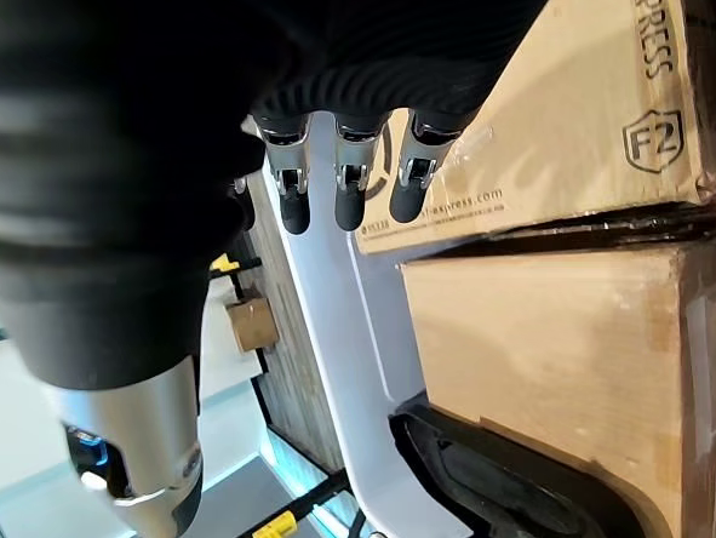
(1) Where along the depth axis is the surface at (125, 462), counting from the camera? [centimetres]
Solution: Roughly 7.5 centimetres.
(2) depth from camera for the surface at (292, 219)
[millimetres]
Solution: Roughly 166 millimetres.
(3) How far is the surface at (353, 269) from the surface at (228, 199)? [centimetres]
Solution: Roughly 39.8 centimetres.
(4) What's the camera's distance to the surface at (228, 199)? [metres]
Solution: Roughly 0.064 metres.
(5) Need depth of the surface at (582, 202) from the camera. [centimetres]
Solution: Roughly 23.6 centimetres.
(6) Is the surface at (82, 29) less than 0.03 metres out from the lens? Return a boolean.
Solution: False
